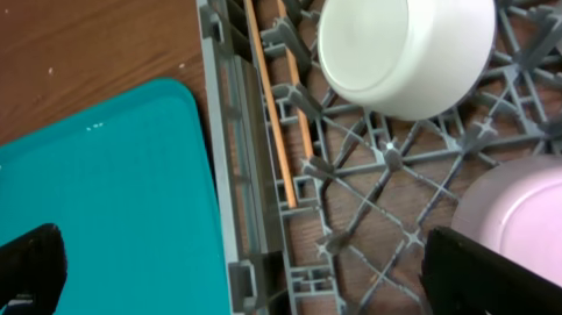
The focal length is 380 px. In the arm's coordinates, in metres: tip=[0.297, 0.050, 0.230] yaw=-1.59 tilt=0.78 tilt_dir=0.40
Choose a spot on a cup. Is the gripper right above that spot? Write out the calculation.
Cup: at (407, 11)
Where the gripper would land: (350, 222)
Offset right in the image ≈ 0.051 m
Offset up in the image ≈ 0.118 m
Image right, in the arm's axes = (cos(yaw), sin(yaw)) = (cos(-1.59), sin(-1.59)) = (-0.019, -1.000)
Image up, in the arm's axes = (-sin(yaw), cos(yaw)) = (1.000, -0.019)
Move = offset right × image right + offset up × image up = 0.051 × (-0.019, -1.000) + 0.118 × (1.000, -0.019) = (0.117, -0.053) m
Target = tip + move = (0.297, 0.050) + (0.117, -0.053) = (0.414, -0.003) m
Length of the move = √(0.117² + (-0.053)²) = 0.128 m
Lined up (within 0.02 m)? 0.128 ≥ 0.02, so no
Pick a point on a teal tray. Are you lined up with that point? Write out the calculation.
Teal tray: at (105, 174)
Where the gripper would land: (350, 222)
Offset right in the image ≈ -0.261 m
Offset up in the image ≈ 0.044 m
Image right, in the arm's axes = (cos(yaw), sin(yaw)) = (cos(-1.59), sin(-1.59)) = (-0.019, -1.000)
Image up, in the arm's axes = (-sin(yaw), cos(yaw)) = (1.000, -0.019)
Move = offset right × image right + offset up × image up = -0.261 × (-0.019, -1.000) + 0.044 × (1.000, -0.019) = (0.049, 0.260) m
Target = tip + move = (0.297, 0.050) + (0.049, 0.260) = (0.346, 0.310) m
Length of the move = √(0.049² + 0.260²) = 0.265 m
Lined up (within 0.02 m)? 0.265 ≥ 0.02, so no
